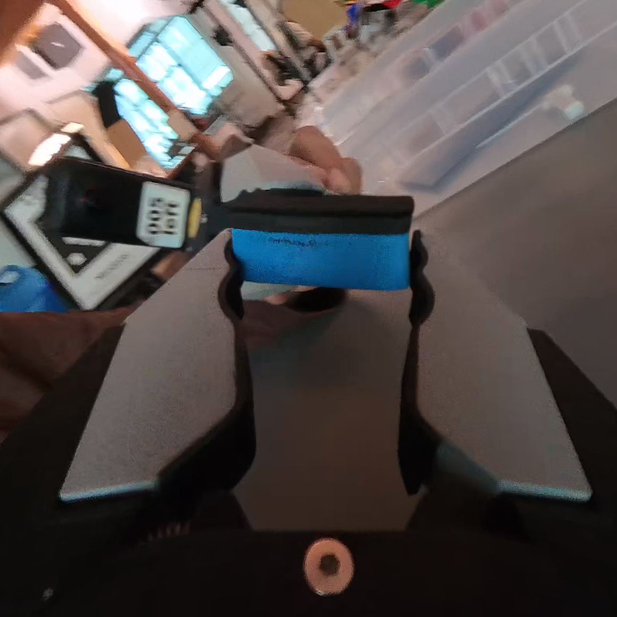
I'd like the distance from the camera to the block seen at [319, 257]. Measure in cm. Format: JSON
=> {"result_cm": 11.1}
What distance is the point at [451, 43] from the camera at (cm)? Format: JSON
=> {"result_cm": 43.9}
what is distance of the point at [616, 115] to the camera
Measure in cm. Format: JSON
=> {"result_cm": 28.1}
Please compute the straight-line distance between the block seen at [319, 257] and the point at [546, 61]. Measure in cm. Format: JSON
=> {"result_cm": 28.5}
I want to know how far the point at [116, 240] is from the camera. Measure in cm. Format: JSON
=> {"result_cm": 26.4}
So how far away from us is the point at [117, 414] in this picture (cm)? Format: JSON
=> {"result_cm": 7.6}
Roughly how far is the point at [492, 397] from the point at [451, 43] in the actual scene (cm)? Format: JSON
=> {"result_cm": 49.3}
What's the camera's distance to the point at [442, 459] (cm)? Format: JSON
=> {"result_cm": 7.0}
